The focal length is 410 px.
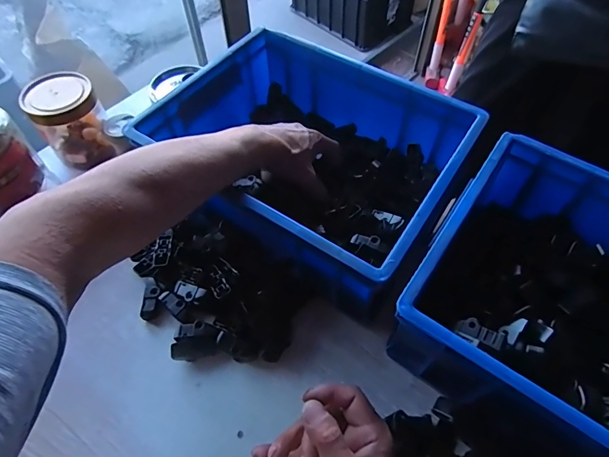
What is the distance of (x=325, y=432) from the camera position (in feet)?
1.076

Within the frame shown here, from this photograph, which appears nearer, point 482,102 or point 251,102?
point 251,102

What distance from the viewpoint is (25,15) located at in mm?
1029

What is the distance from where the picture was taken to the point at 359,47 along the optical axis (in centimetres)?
203.2

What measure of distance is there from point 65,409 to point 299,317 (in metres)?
0.246

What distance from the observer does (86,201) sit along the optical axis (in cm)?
28.6

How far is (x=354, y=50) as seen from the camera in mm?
2020

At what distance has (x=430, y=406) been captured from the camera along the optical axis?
41.5 cm

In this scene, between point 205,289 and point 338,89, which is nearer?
point 205,289

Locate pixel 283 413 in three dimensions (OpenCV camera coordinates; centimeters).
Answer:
(-2.0, 18.5, 42.0)

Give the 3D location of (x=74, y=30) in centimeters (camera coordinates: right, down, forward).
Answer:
(-116.9, -101.6, 206.0)

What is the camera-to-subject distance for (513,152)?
1.470ft

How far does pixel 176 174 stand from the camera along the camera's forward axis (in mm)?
340

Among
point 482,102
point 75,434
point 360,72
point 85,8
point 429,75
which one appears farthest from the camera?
point 85,8

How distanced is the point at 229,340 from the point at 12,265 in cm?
23.7

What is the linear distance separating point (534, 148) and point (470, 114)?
0.082 m

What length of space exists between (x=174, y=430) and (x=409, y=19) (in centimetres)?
222.0

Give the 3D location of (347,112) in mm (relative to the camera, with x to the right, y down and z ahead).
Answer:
(63, -172, 586)

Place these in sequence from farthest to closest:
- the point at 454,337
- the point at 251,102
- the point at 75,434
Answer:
the point at 251,102 → the point at 75,434 → the point at 454,337

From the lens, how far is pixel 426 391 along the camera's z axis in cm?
42.8

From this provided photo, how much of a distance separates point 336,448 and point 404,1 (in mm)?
2177

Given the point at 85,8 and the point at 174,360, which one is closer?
the point at 174,360

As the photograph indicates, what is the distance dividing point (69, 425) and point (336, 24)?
212.4cm
